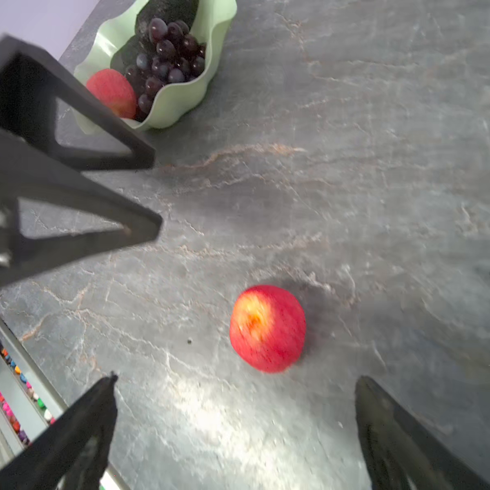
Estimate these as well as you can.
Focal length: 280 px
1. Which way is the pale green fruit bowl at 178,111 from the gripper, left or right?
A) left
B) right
A)
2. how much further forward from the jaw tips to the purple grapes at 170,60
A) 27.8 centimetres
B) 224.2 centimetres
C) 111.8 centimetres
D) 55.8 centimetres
A)
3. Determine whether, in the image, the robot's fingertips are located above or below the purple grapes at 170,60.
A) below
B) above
A)
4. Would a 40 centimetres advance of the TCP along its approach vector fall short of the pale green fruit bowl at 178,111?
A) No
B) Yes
A)
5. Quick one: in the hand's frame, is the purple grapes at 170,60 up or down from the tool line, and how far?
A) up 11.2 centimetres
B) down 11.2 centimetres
A)
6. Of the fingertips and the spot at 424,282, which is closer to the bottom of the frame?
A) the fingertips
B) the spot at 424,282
A)
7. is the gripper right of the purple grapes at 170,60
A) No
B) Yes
B)
